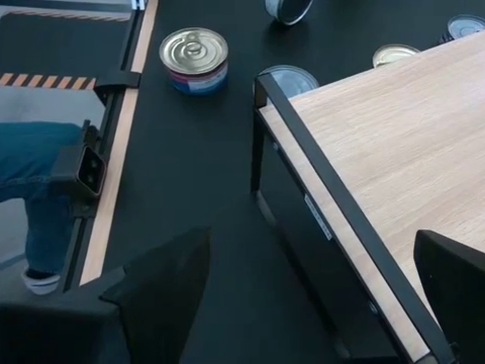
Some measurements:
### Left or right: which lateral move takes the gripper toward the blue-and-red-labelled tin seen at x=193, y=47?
left

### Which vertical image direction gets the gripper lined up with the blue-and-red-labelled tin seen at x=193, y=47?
up

